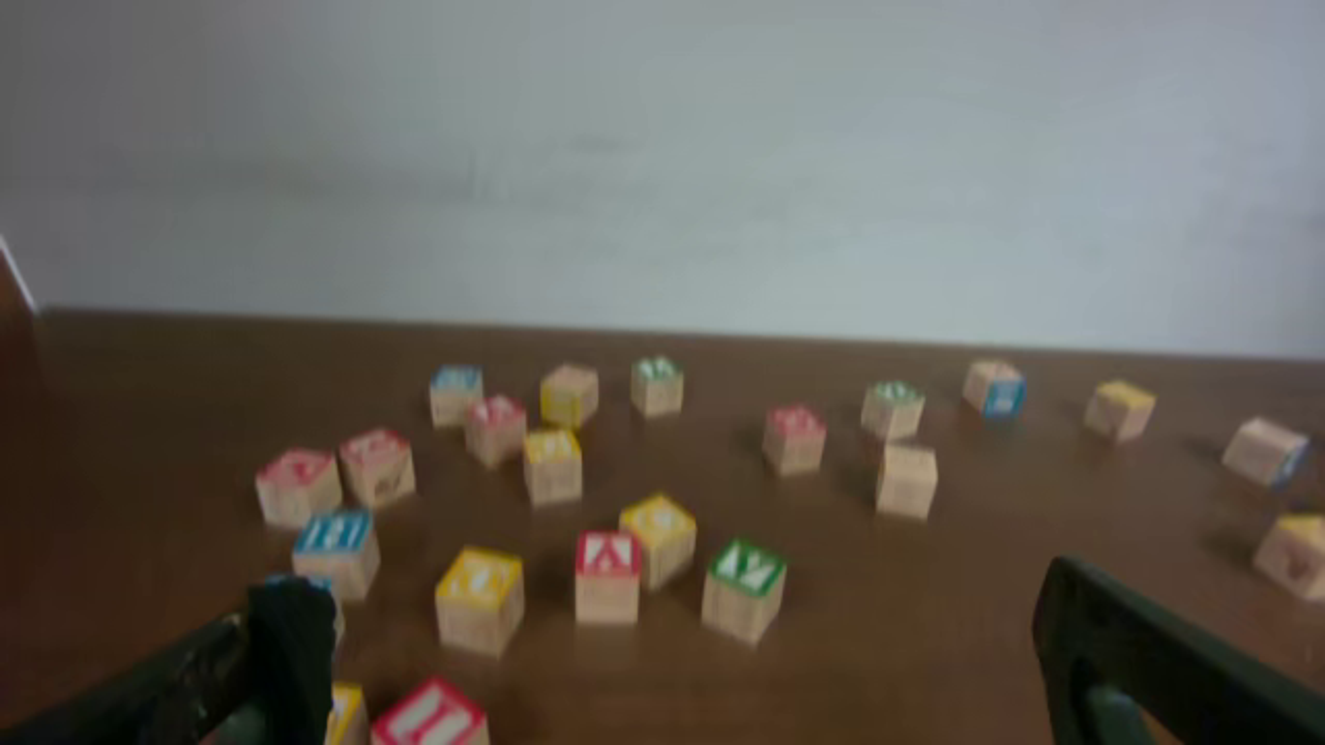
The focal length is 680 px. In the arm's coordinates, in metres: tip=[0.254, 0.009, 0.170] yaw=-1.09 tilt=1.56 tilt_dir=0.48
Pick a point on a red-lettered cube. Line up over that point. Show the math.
Red-lettered cube: pixel (435, 717)
Going straight down, the gripper lands: below the image
Offset right in the image ≈ -0.074 m
Offset up in the image ≈ 0.090 m
Image right, in the arm's axes = (cos(yaw), sin(yaw)) = (cos(-1.09), sin(-1.09)) = (0.462, -0.887)
Image up, in the arm's axes = (-sin(yaw), cos(yaw)) = (0.887, 0.462)
Move = offset right × image right + offset up × image up = -0.074 × (0.462, -0.887) + 0.090 × (0.887, 0.462) = (0.046, 0.107) m
New position = tip + move = (0.254, 0.009) + (0.046, 0.107) = (0.300, 0.116) m
Distance to move = √(0.046² + 0.107²) = 0.116 m
Lined up already (within 0.02 m)? 0.116 ≥ 0.02, so no
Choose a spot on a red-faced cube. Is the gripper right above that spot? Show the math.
Red-faced cube: pixel (793, 427)
Going straight down, the gripper lands: below the image
Offset right in the image ≈ 0.093 m
Offset up in the image ≈ 0.306 m
Image right, in the arm's axes = (cos(yaw), sin(yaw)) = (cos(-1.09), sin(-1.09)) = (0.462, -0.887)
Image up, in the arm's axes = (-sin(yaw), cos(yaw)) = (0.887, 0.462)
Move = offset right × image right + offset up × image up = 0.093 × (0.462, -0.887) + 0.306 × (0.887, 0.462) = (0.314, 0.059) m
New position = tip + move = (0.254, 0.009) + (0.314, 0.059) = (0.568, 0.068) m
Distance to move = √(0.314² + 0.059²) = 0.319 m
Lined up (within 0.02 m)? 0.319 ≥ 0.02, so no
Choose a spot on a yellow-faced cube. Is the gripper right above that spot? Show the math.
Yellow-faced cube: pixel (481, 588)
Going straight down, the gripper lands: below the image
Offset right in the image ≈ -0.072 m
Offset up in the image ≈ 0.154 m
Image right, in the arm's axes = (cos(yaw), sin(yaw)) = (cos(-1.09), sin(-1.09)) = (0.462, -0.887)
Image up, in the arm's axes = (-sin(yaw), cos(yaw)) = (0.887, 0.462)
Move = offset right × image right + offset up × image up = -0.072 × (0.462, -0.887) + 0.154 × (0.887, 0.462) = (0.103, 0.135) m
New position = tip + move = (0.254, 0.009) + (0.103, 0.135) = (0.357, 0.144) m
Distance to move = √(0.103² + 0.135²) = 0.170 m
Lined up (within 0.02 m)? 0.170 ≥ 0.02, so no
